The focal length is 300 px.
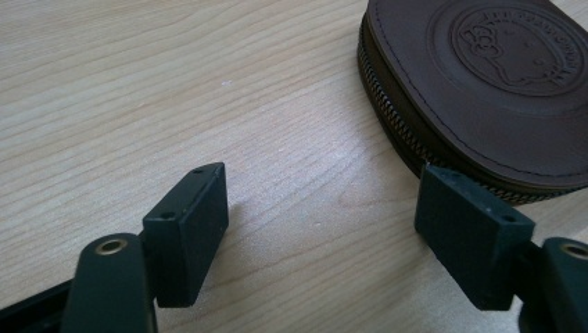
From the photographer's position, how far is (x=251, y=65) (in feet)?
0.473

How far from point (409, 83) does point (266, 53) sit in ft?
0.243

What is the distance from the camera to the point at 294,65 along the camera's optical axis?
14.5 cm

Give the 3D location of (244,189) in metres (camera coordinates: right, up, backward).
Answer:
(-0.019, -0.009, -0.115)

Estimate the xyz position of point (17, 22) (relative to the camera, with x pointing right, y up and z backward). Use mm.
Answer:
(-142, 74, -154)

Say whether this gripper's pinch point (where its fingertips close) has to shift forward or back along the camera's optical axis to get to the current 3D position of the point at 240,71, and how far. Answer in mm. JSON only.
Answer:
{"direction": "forward", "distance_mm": 29}

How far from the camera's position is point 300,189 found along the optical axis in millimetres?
116

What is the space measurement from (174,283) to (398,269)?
73 mm

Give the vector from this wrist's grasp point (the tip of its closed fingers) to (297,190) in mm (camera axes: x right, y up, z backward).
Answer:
(-8, -2, -2)

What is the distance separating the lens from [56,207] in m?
0.110

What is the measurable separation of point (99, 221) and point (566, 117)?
166 millimetres

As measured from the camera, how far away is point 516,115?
100 millimetres

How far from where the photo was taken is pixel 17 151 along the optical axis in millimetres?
120

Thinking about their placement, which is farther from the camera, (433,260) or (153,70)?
(153,70)

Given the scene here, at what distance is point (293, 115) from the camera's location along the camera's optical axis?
0.432 feet

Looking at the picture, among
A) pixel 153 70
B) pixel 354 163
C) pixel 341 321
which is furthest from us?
pixel 153 70

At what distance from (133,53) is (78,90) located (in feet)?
0.101

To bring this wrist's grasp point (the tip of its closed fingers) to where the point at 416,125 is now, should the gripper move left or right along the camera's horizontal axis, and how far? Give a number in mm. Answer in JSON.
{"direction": "right", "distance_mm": 33}

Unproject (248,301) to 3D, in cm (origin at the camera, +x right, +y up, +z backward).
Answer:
(-1.5, -4.4, -9.7)

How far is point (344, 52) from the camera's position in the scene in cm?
15.0

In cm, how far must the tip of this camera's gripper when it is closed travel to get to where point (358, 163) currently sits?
2.0

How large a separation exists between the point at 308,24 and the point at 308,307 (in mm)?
136

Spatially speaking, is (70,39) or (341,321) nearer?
(341,321)

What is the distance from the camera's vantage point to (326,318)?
95 millimetres

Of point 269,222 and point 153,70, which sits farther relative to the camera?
point 153,70

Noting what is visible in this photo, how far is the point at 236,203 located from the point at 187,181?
3.3cm

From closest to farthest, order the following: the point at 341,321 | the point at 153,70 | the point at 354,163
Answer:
the point at 341,321
the point at 354,163
the point at 153,70
